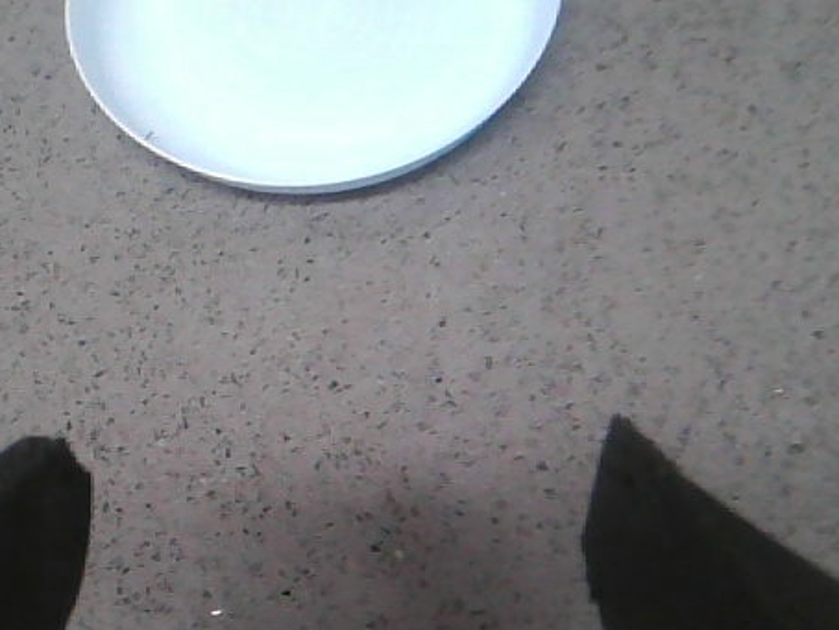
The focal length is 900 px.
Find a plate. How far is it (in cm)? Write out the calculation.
Position in the image: (296, 45)
Edge pixels: (71, 45), (546, 45)
Span in the image = 546 - 71 = 475 px
True span ≈ 17.0 cm
Distance = focal length · true span / span in the image = 900 · 17.0 / 475 = 32.2 cm
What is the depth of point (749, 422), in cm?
26.8
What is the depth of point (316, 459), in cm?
27.6
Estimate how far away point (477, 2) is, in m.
0.346
